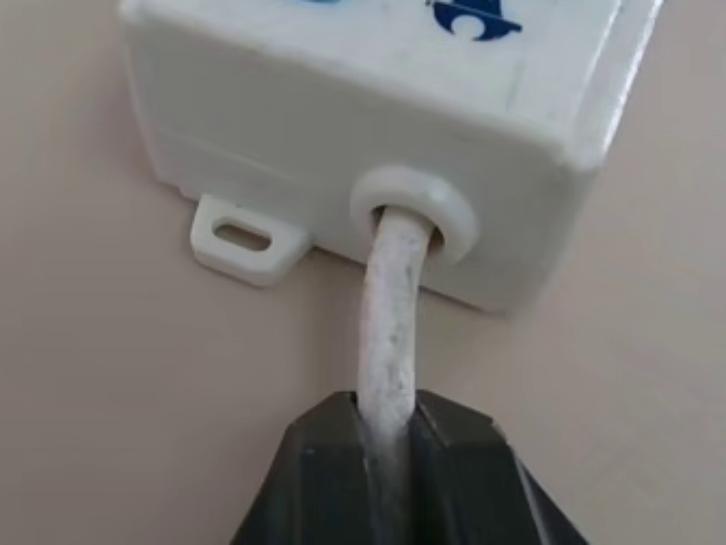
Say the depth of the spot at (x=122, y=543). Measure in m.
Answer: Close to 0.095m.
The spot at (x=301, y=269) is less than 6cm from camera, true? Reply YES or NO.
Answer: NO
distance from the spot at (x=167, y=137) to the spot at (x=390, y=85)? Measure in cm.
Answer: 3.2cm
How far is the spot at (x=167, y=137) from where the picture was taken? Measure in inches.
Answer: That's 4.3in.
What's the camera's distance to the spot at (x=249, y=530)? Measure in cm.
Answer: I'd estimate 7.3cm.
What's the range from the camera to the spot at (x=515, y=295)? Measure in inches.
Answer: The camera is 4.2in from the spot at (x=515, y=295).
